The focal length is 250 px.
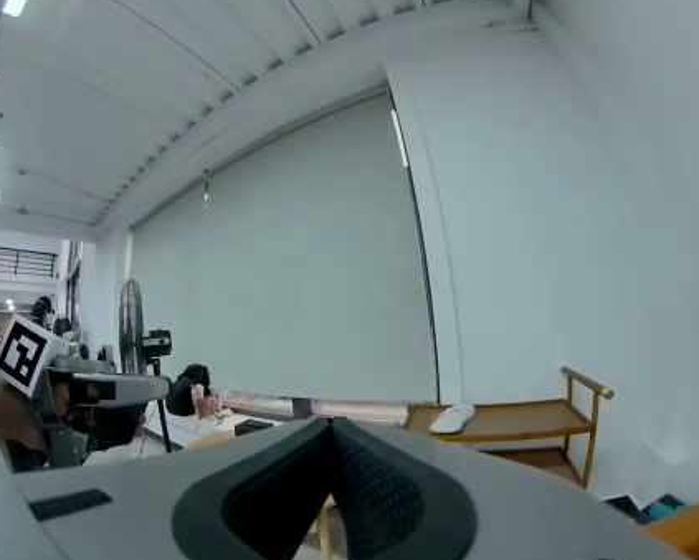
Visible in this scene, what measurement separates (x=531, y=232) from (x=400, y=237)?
0.62 metres

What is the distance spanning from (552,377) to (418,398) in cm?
62.7

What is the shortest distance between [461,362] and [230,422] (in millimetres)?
1509

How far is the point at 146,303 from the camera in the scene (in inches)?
89.06

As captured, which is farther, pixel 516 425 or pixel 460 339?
pixel 460 339

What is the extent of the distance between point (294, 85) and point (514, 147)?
4.474 ft

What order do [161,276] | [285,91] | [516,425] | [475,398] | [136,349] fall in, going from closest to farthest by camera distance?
[516,425]
[475,398]
[136,349]
[285,91]
[161,276]

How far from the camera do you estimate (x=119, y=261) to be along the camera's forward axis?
2.40 metres

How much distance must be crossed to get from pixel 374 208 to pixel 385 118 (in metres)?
0.61

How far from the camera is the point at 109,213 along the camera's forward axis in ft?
7.87

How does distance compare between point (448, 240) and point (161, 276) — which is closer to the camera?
point (448, 240)

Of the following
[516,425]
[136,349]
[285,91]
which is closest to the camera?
[516,425]

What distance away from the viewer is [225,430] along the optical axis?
1322 mm

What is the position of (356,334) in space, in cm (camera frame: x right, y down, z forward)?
(3.7, 29.4, 132.8)

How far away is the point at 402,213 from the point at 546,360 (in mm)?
963

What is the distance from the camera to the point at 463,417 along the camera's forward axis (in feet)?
2.54

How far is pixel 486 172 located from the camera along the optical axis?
1.00m

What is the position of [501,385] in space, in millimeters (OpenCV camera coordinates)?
(630, 422, 891)

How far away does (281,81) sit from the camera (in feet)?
4.67

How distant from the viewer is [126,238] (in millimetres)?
2523

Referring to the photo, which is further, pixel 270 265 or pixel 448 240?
pixel 270 265

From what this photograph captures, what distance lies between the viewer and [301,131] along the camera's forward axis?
1.65 m

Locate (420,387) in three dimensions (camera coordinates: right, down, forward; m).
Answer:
(0.363, 0.536, 1.172)
